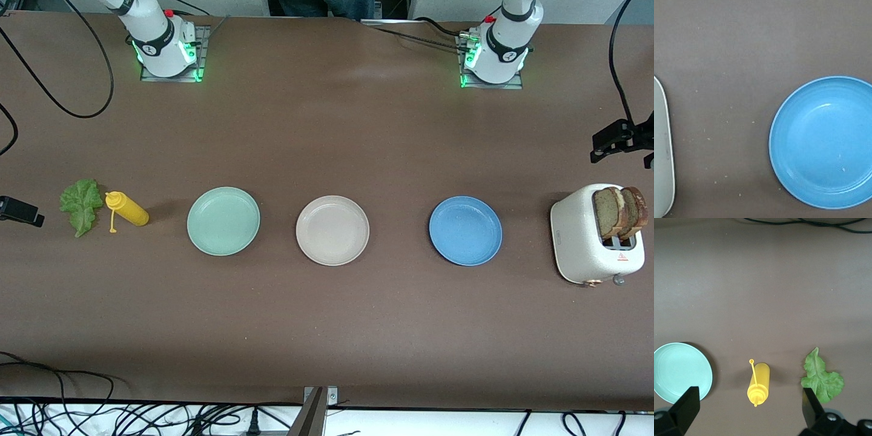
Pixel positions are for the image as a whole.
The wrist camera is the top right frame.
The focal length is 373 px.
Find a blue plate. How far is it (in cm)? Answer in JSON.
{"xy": [835, 141], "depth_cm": 56.4}
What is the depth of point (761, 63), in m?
0.555
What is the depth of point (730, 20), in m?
0.547
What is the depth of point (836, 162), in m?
0.569
